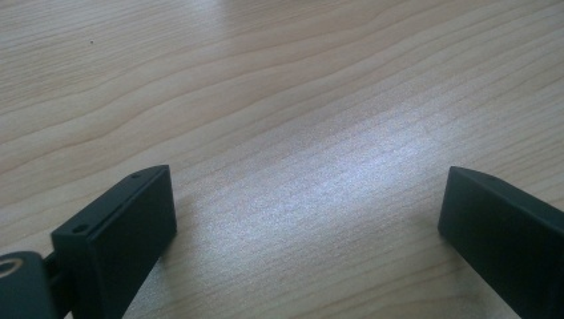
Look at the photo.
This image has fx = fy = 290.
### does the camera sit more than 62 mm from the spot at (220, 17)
yes

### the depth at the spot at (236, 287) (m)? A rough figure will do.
0.09 m or so.

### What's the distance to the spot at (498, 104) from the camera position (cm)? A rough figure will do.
Somewhere near 12 cm.

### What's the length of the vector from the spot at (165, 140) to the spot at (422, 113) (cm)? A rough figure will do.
Roughly 11 cm in a straight line.

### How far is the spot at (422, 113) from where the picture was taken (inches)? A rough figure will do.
It's about 5 in away.

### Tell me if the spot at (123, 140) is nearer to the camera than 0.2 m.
yes

